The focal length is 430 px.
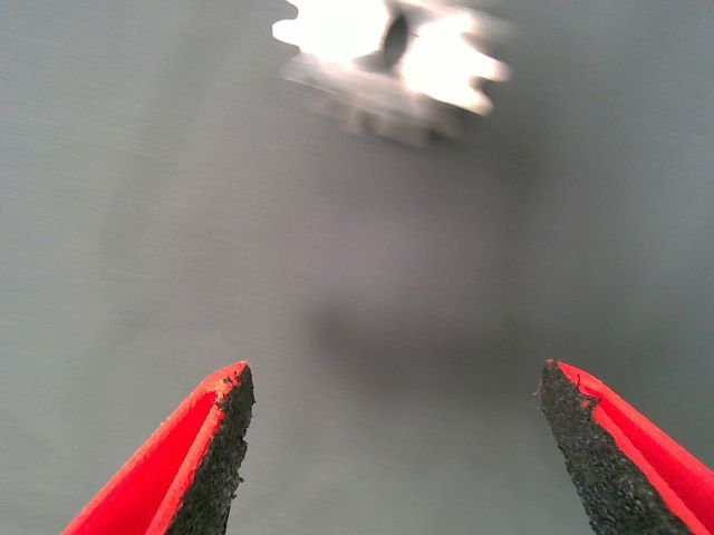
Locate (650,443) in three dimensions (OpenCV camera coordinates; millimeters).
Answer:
(48, 28, 70)

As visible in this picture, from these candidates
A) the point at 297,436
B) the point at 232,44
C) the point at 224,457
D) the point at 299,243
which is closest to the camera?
the point at 224,457

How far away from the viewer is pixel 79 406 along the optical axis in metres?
0.160

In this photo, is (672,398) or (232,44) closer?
(232,44)

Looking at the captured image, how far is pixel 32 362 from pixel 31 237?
49 millimetres

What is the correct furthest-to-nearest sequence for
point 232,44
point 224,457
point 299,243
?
point 299,243 > point 232,44 > point 224,457

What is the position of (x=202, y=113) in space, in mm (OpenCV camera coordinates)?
(-44, -46, 120)

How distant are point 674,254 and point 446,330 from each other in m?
0.075

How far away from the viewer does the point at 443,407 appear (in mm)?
157

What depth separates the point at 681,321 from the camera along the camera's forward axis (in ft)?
0.467

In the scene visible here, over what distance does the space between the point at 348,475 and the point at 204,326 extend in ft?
0.271

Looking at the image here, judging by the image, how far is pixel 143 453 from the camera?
68 mm

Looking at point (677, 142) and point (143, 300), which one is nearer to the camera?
point (677, 142)

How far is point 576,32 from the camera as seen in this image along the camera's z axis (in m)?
0.112

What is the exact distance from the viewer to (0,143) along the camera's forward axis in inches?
4.88

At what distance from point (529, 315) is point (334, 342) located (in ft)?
0.216

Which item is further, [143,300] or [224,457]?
[143,300]

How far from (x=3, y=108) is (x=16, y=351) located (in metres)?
0.084

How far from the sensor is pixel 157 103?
0.392ft

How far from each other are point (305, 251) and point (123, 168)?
59 millimetres

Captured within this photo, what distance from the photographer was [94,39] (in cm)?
11.4

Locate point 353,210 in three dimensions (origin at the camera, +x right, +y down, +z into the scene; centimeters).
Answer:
(-0.2, -2.0, 13.0)

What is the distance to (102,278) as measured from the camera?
0.140 m
